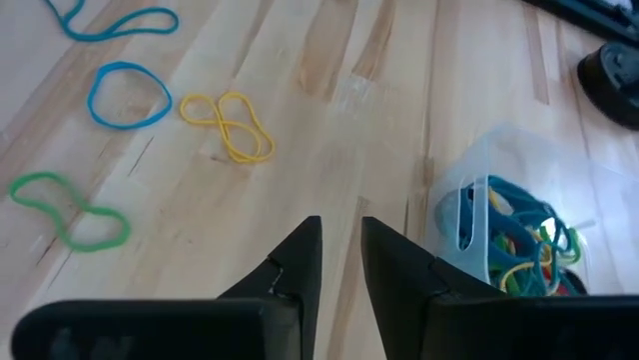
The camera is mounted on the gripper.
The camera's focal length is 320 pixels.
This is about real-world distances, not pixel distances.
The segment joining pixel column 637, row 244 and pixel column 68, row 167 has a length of 52.5 centimetres.
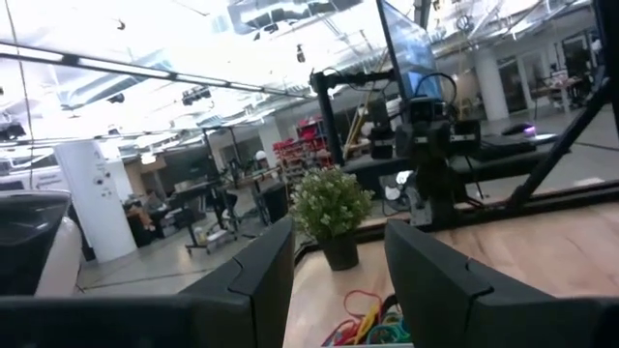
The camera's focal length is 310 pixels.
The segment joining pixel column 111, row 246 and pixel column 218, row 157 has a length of 183.4 centimetres.
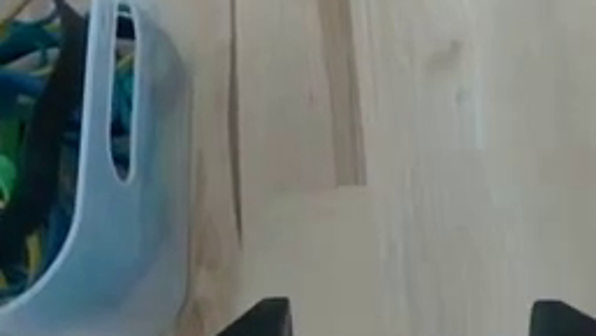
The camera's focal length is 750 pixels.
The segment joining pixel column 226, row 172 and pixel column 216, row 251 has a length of 2.8 centimetres.
